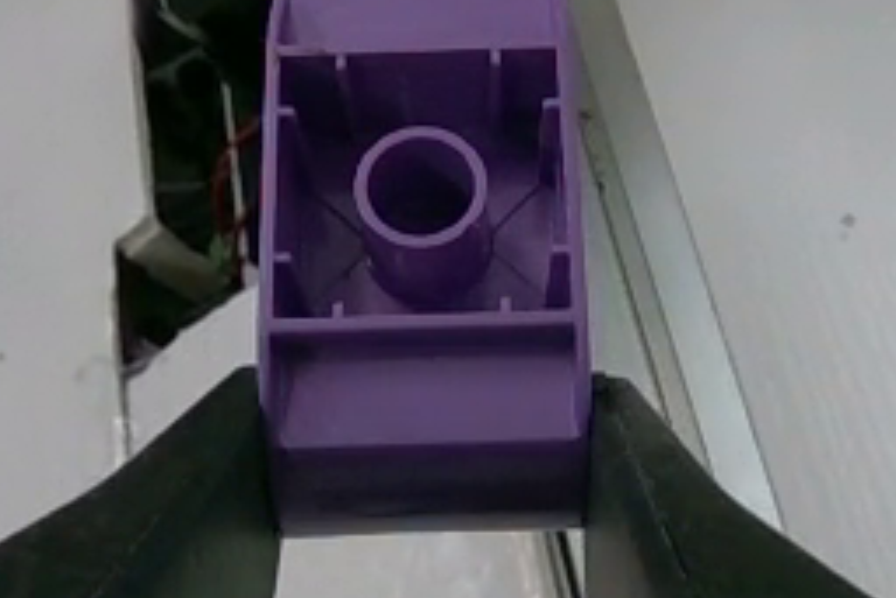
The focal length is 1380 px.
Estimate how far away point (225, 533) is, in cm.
11.2
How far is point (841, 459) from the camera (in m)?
0.368
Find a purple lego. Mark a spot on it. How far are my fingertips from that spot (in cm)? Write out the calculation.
Where the fingertips would meet: pixel (431, 404), depth ≈ 14.9 cm
Purple lego: pixel (421, 204), depth ≈ 14.7 cm
Ahead = object depth − fingertip depth = 14.7 − 14.9 = -0.2 cm
Right of the fingertips ≈ -0.1 cm
Down from the fingertips ≈ -2.2 cm
Distance = √(ahead² + right² + down²) = √((-0.2)² + (-0.1)² + (-2.2)²) = 2.2 cm
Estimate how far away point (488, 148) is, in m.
0.151
